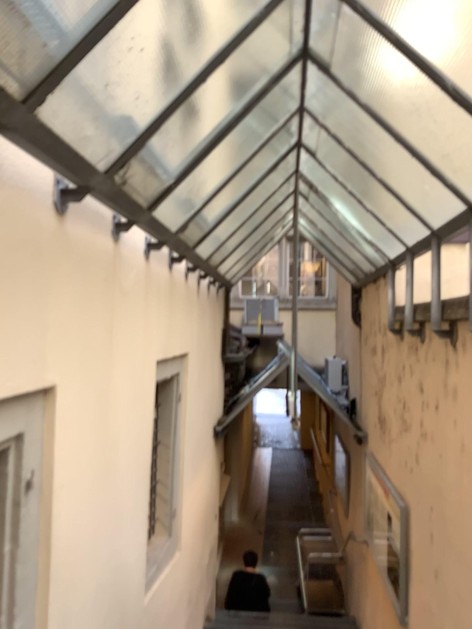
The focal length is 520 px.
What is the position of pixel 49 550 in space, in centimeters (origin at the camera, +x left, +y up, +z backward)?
(72, -91, -197)

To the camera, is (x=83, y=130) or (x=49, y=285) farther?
(x=49, y=285)

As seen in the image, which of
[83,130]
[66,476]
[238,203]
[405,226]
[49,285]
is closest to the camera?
[83,130]

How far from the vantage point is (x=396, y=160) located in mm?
2430

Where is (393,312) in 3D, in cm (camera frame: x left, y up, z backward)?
(-125, 0, -414)

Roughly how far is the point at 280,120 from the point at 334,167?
0.45 metres

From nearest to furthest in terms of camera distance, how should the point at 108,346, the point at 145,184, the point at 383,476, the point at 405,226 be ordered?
the point at 145,184 < the point at 108,346 < the point at 405,226 < the point at 383,476

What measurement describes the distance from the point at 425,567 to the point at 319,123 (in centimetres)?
288

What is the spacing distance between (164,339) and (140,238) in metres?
1.03

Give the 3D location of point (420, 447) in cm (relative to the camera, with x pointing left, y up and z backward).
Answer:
(-123, -90, -346)

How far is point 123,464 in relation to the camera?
2.82 meters

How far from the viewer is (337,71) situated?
2.37 m

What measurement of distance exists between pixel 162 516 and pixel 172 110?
3.35 metres

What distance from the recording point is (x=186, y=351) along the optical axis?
177 inches

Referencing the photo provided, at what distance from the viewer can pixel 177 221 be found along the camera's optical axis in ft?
10.0

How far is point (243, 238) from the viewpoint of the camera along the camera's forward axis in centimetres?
440

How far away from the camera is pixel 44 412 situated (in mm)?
1919

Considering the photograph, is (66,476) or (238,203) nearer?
(66,476)

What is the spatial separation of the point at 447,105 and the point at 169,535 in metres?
3.81

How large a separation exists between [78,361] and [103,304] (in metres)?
0.39

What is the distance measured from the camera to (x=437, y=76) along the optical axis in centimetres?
181

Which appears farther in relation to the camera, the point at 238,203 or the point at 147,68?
the point at 238,203

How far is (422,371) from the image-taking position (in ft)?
11.1
